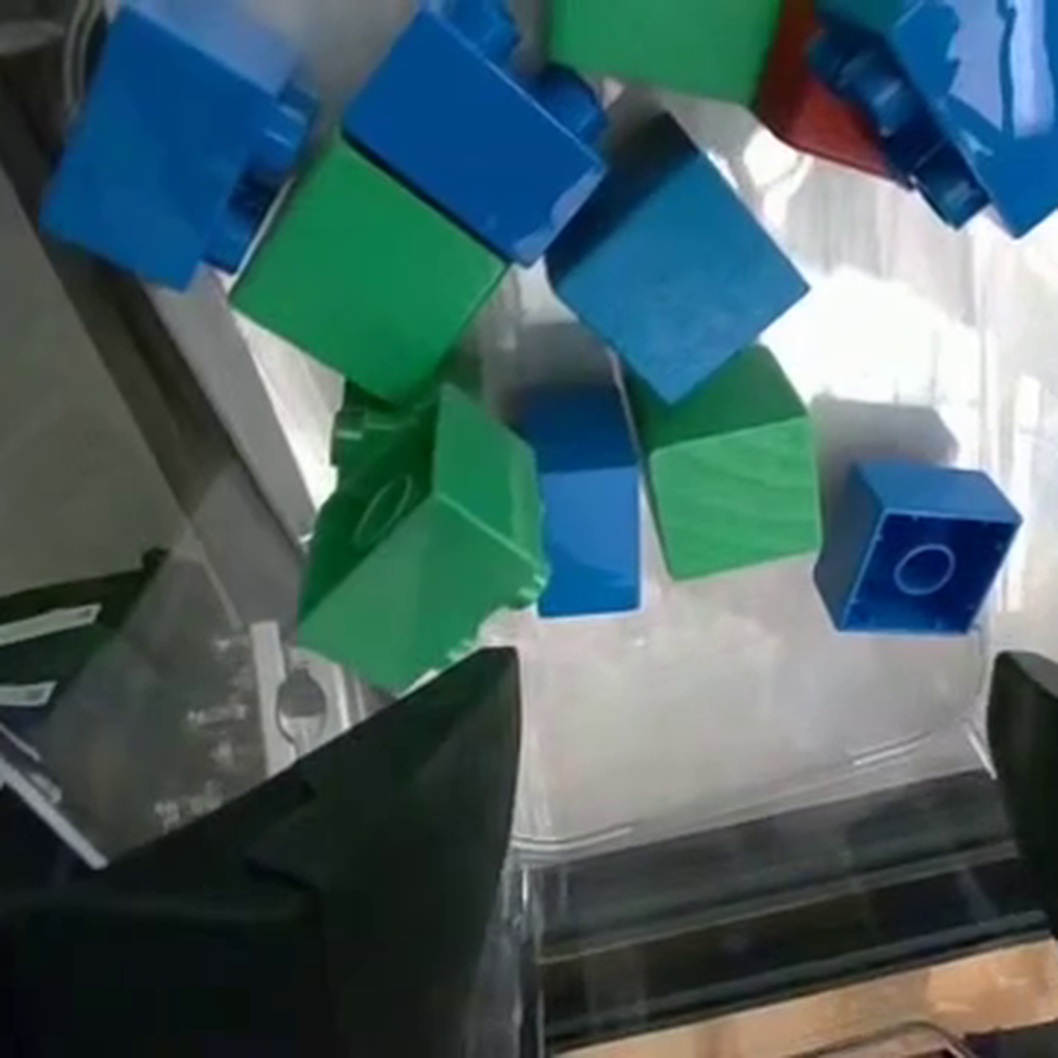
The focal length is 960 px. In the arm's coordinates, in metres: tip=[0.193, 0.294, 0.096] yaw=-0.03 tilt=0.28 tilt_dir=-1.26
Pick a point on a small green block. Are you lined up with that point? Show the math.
Small green block: pixel (727, 442)
Going straight down, the gripper lands at: (698, 413)
Offset right in the image ≈ 0.005 m
Offset up in the image ≈ -0.005 m
Image right, in the arm's axes = (cos(yaw), sin(yaw)) = (cos(-0.03), sin(-0.03)) = (1.000, -0.030)
Image up, in the arm's axes = (-sin(yaw), cos(yaw)) = (0.030, 1.000)
Move = offset right × image right + offset up × image up = 0.005 × (1.000, -0.030) + (-0.005) × (0.030, 1.000) = (0.005, -0.005) m
Goal = tip + move = (0.193, 0.294) + (0.005, -0.005) = (0.198, 0.289) m
Length of the move = √(0.005² + (-0.005)²) = 0.007 m
Lined up (within 0.02 m)? 0.007 < 0.02, so yes
